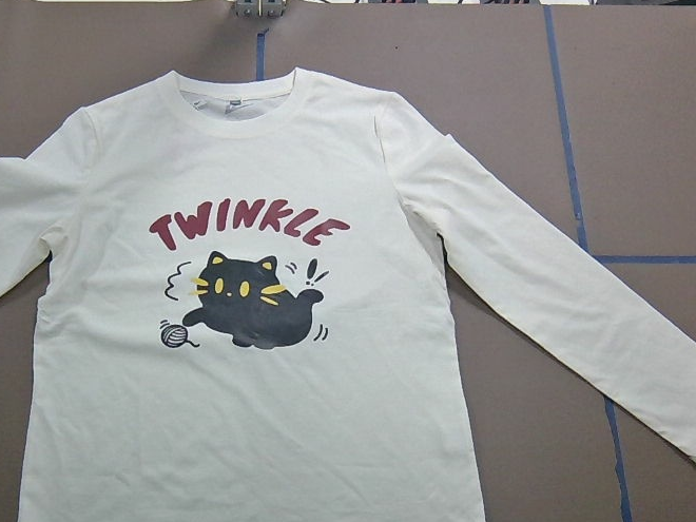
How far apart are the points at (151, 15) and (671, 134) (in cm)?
72.3
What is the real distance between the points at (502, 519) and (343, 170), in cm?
46.5
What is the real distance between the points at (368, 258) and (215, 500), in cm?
34.0
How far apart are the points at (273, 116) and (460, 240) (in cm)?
29.6
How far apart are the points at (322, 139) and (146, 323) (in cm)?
33.4
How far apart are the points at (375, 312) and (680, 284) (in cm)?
37.5
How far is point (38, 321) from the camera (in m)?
0.858
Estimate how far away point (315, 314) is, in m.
0.862
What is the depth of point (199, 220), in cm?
91.6
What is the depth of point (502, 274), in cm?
89.5
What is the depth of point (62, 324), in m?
0.862
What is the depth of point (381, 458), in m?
0.813
